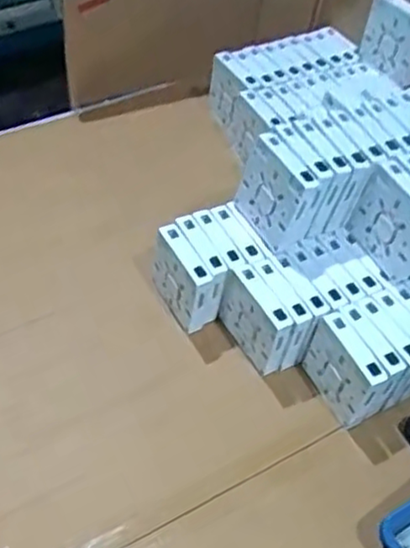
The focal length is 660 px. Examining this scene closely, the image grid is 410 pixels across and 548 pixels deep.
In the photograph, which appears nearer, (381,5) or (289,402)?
(289,402)

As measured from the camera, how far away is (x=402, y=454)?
64.3cm

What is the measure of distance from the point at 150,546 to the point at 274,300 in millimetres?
260

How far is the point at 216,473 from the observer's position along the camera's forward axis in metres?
0.616

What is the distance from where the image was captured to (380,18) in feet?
2.865

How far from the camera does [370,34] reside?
0.891 meters

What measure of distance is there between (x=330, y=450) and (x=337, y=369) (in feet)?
0.263

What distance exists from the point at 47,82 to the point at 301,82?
4.285 feet

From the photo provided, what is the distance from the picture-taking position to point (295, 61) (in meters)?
0.918

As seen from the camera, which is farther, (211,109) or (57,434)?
(211,109)

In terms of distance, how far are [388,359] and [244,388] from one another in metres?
0.151

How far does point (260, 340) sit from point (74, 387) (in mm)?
203

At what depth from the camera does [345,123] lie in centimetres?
70.9

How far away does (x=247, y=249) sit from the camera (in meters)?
0.693

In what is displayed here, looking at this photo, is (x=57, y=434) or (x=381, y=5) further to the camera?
(x=381, y=5)

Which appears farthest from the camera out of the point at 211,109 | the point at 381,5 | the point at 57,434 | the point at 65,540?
the point at 211,109

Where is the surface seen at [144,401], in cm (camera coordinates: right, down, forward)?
(-6.4, 13.4, 68.0)

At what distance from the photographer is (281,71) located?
35.35 inches

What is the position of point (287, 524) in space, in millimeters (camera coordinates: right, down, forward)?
(76, 230, 588)

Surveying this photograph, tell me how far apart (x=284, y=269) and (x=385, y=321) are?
0.367ft

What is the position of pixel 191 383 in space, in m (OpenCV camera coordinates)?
(-0.015, 0.117, 0.693)

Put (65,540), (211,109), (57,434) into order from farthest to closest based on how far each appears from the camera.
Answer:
(211,109), (57,434), (65,540)

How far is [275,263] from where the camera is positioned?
2.248 ft
